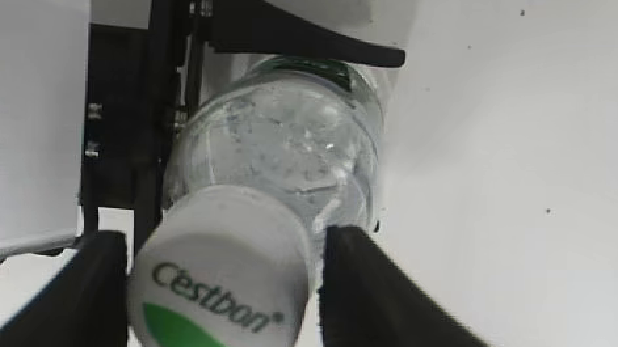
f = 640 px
**Question:** If the image is read out row by row starting from the top, is the bottle at (273,165) reached before the white cap at (221,283)?
**Answer:** Yes

**Question:** Compared with the bottle at (273,165), does the white cap at (221,283) have more room between it and the photo's top edge?
**Answer:** Yes

